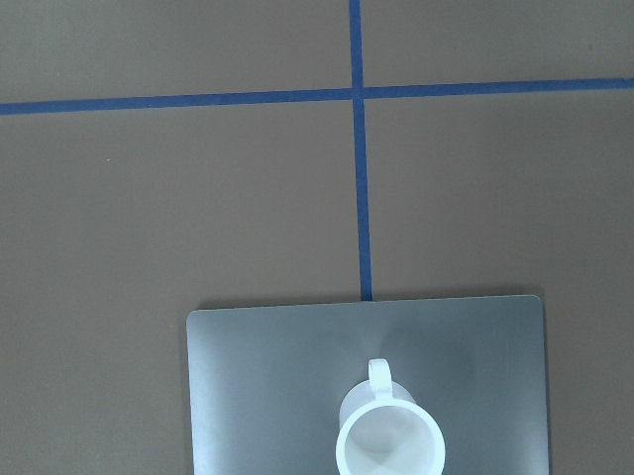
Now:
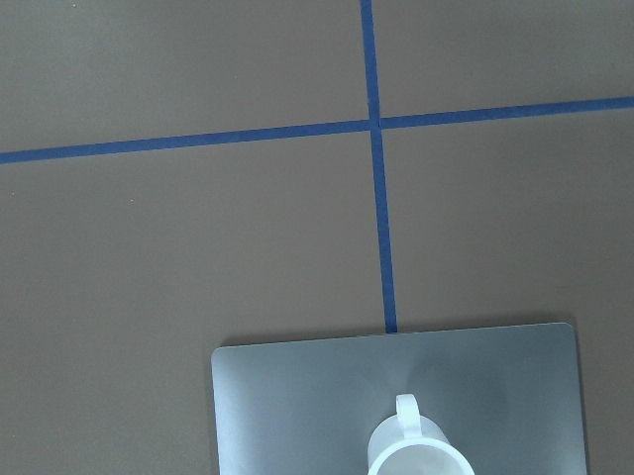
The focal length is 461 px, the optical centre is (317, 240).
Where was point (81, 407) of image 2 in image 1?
[52, 368]
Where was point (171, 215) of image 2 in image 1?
[149, 176]
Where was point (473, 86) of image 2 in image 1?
[455, 60]
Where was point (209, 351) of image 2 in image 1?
[184, 315]
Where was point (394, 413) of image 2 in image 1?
[366, 378]
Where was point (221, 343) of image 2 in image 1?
[197, 307]
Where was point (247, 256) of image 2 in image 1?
[225, 221]
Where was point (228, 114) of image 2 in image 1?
[210, 76]
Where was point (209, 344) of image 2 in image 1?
[185, 308]
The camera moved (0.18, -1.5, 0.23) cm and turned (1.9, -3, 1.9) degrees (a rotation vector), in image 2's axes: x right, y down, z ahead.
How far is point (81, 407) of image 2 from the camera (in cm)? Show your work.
Match in image 1: (52, 368)
Lens distortion: small
Without the rotation = (52, 368) rotated by (-1.9, 3, -1.9) degrees = (85, 389)
Disparity in y = 389 − 407 = -18 px
Pixels from centre = 389 − 240 = 149 px
Depth = (focal length × move down − pixels from centre × move ahead) ÷ disparity = (461 × (-1.5) − 149 × 0.23) ÷ (-18) = (-691.5 − 34.27) ÷ (-18) = -725.77 ÷ (-18) = 40.3 cm
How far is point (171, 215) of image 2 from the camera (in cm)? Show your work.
Match in image 1: (149, 176)
Lens distortion: small
Without the rotation = (149, 176) rotated by (-1.9, 3, -1.9) degrees = (175, 198)
Disparity in y = 198 − 215 = -17 px
Pixels from centre = 198 − 240 = -42 px
Depth = (focal length × move down − pixels from centre × move ahead) ÷ disparity = (461 × (-1.5) − (-42) × 0.23) ÷ (-17) = (-691.5 − (-9.66)) ÷ (-17) = -681.84 ÷ (-17) = 40.1 cm
